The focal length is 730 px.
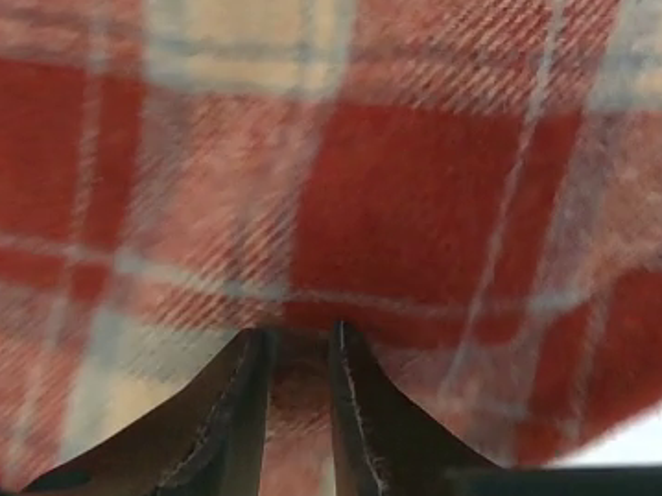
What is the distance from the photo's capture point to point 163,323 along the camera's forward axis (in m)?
0.152

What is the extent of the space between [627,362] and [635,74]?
0.057 metres

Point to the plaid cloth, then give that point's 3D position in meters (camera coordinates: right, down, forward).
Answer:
[284,133], at (-0.009, -0.022, 0.141)

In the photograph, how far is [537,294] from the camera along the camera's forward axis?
14.7 centimetres

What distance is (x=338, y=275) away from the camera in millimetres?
147

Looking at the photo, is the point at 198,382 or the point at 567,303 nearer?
the point at 198,382

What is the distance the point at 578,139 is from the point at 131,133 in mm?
87

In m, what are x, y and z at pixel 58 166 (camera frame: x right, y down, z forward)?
(-0.056, -0.017, 0.149)

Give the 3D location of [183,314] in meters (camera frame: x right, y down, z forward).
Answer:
(-0.031, 0.014, 0.151)

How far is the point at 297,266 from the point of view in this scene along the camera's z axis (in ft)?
0.481

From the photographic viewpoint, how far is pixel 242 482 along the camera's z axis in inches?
4.07

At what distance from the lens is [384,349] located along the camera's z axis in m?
0.151

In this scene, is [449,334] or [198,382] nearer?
[198,382]

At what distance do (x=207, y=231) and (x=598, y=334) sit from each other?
0.269 feet

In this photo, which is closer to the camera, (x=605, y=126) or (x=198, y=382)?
(x=198, y=382)

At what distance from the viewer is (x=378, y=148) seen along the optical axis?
0.456 ft

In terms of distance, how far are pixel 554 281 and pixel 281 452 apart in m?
0.069

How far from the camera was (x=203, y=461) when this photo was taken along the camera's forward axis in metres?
0.080
